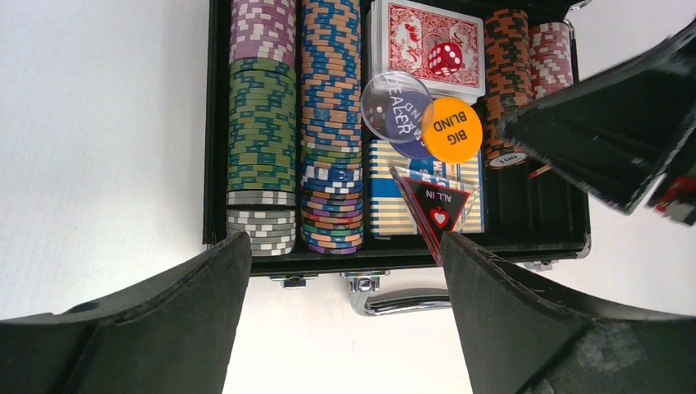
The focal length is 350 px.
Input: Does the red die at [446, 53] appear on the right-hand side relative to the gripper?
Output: Yes.
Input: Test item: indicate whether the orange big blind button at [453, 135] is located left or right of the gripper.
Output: right
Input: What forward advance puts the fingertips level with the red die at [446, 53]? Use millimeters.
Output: 151
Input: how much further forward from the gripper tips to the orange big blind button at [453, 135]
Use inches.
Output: 4.4
